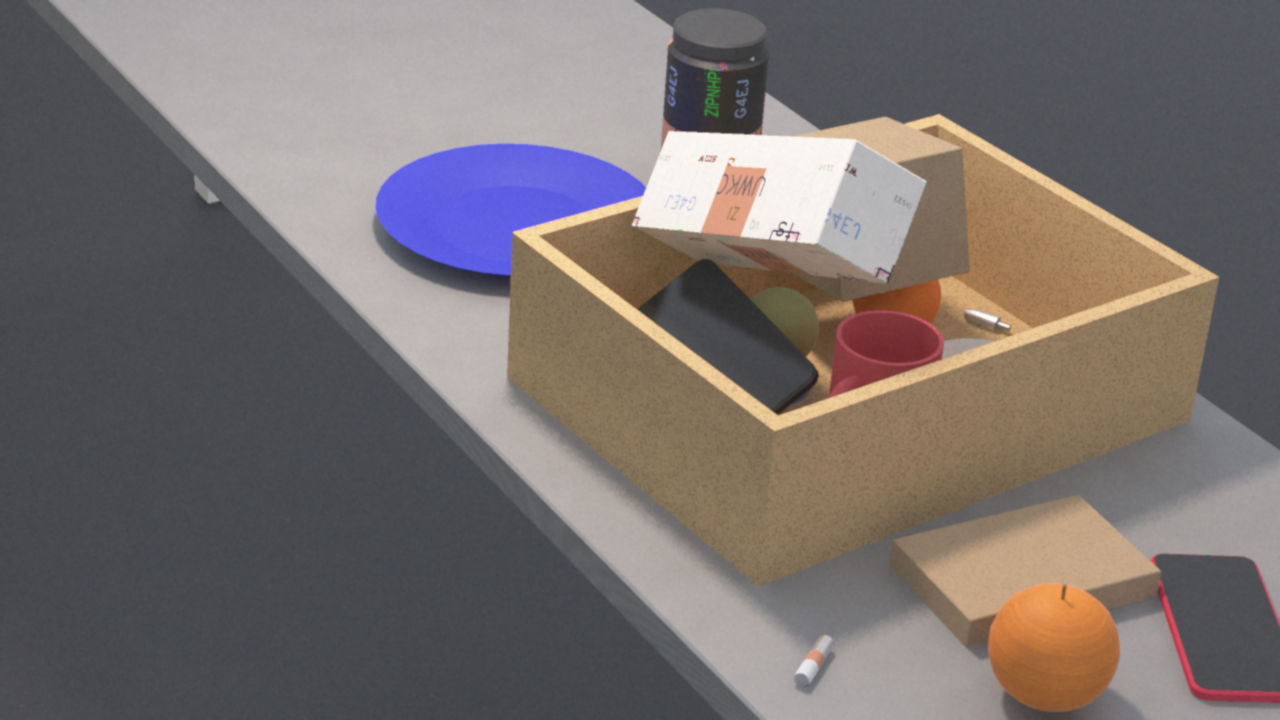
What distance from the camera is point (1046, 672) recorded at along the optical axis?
1.530 metres

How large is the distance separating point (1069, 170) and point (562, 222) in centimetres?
199.1

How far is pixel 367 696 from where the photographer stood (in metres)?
2.572

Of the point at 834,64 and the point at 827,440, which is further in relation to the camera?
the point at 834,64

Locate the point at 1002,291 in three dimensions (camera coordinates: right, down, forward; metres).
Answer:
(0.281, -0.053, 1.990)

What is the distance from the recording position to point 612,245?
6.082 feet

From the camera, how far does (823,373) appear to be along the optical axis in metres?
1.895

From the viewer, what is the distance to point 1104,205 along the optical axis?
141.81 inches

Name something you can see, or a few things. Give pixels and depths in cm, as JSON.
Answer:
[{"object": "plate", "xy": [493, 199], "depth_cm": 209.9}, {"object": "plug", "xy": [986, 320], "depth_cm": 196.0}]

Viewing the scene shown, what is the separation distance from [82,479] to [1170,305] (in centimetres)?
147.6

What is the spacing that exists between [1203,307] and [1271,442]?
1326mm

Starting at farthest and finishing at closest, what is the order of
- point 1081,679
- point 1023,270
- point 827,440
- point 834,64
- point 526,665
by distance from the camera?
1. point 834,64
2. point 526,665
3. point 1023,270
4. point 827,440
5. point 1081,679

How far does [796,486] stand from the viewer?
64.64 inches

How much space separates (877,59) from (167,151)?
3.675ft

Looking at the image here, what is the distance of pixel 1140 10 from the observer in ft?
13.836

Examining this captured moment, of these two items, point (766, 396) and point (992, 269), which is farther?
point (992, 269)

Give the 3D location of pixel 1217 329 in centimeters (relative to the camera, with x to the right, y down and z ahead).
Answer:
(74.6, -3.9, 331.7)

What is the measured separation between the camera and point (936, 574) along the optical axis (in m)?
1.652
